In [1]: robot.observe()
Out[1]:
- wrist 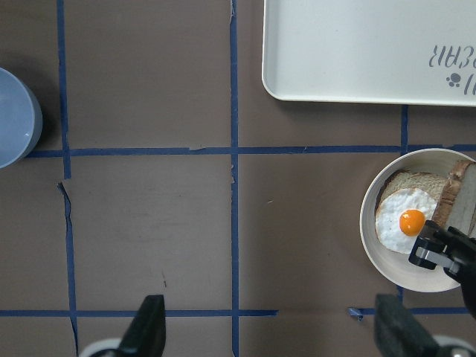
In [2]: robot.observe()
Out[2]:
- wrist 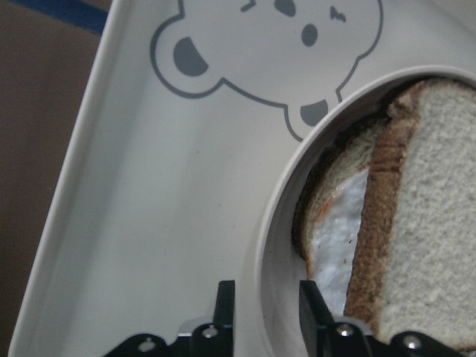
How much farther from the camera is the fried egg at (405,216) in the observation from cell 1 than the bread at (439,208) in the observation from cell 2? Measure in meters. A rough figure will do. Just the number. 0.27
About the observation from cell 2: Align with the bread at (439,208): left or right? right
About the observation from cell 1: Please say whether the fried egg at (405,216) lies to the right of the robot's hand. Yep.
